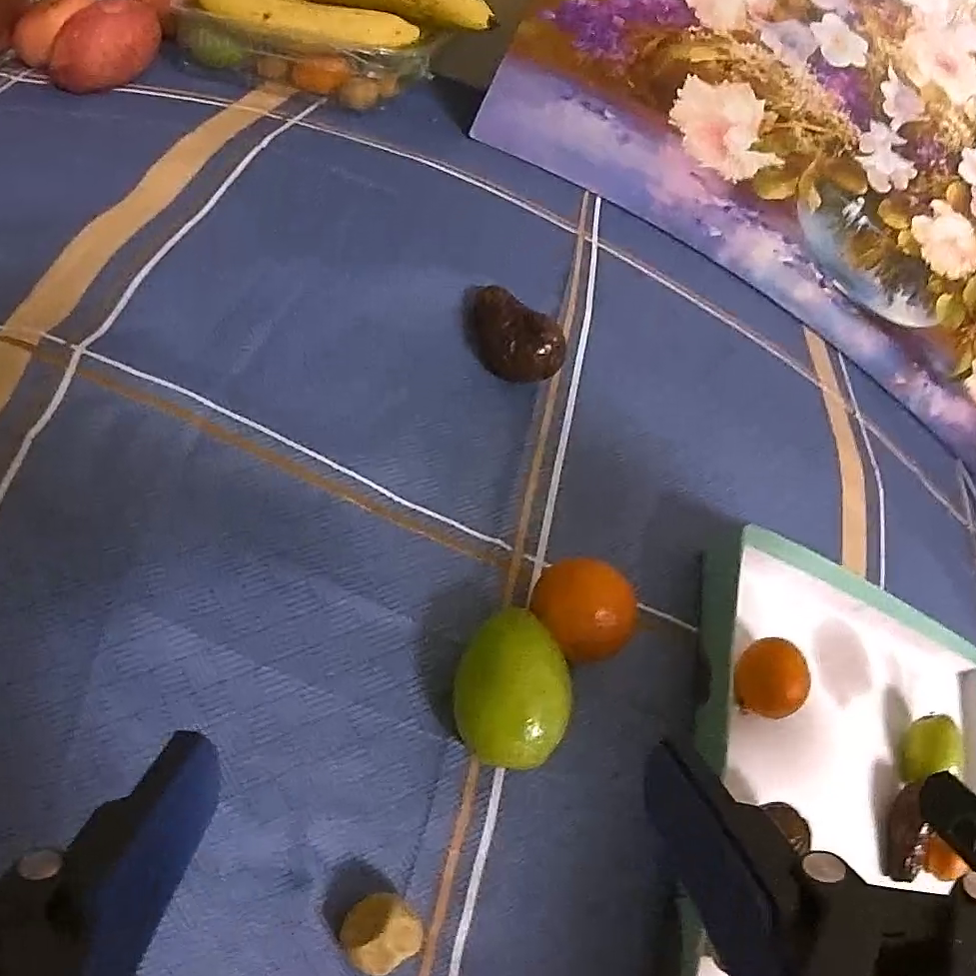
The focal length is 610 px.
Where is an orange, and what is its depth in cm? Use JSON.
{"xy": [584, 602], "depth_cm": 19.4}
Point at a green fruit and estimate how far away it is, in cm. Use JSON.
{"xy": [512, 683], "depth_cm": 17.6}
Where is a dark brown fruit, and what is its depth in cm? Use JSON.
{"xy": [517, 341], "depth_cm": 23.9}
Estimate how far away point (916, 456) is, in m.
0.38
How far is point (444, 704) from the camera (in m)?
0.20
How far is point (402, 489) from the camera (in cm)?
22.2
